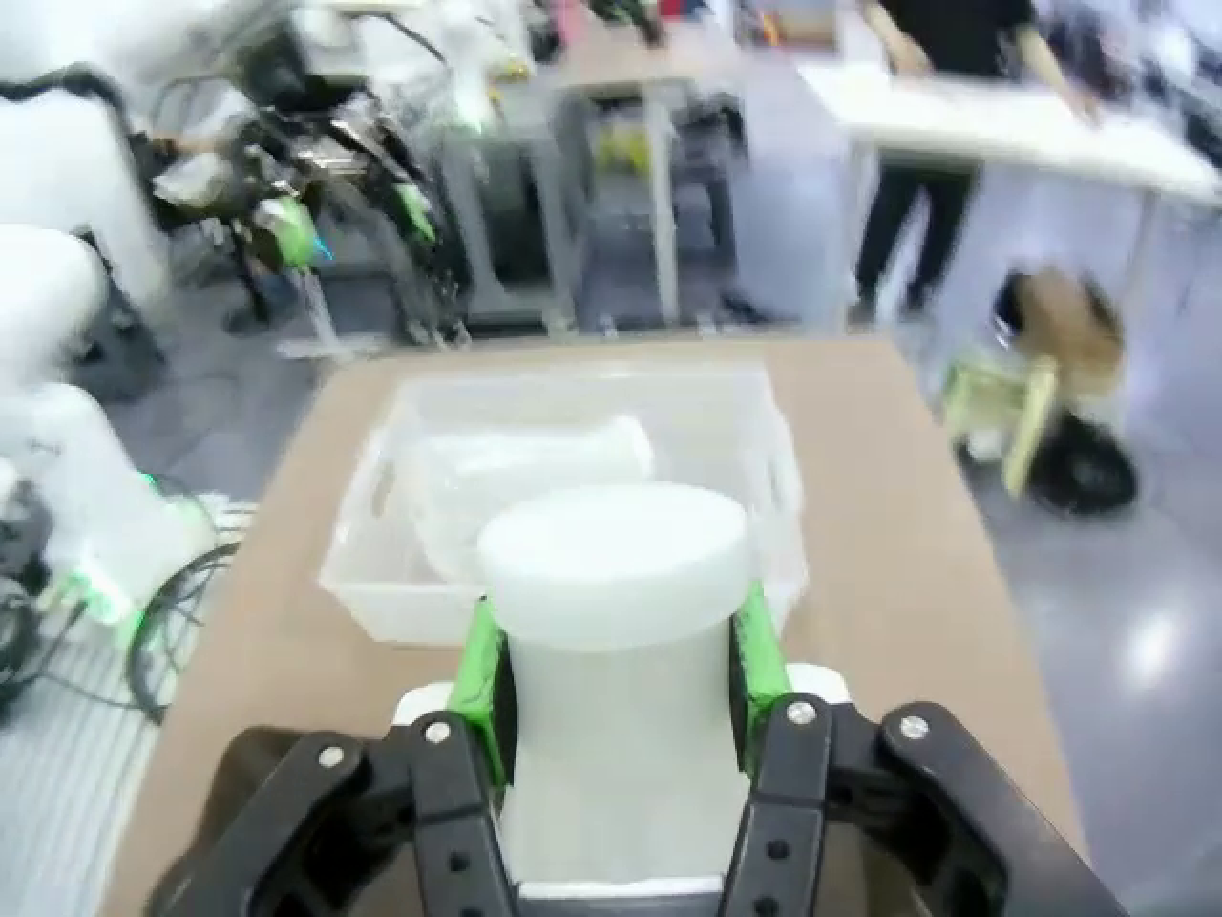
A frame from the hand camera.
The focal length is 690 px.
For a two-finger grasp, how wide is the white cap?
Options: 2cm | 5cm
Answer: 5cm
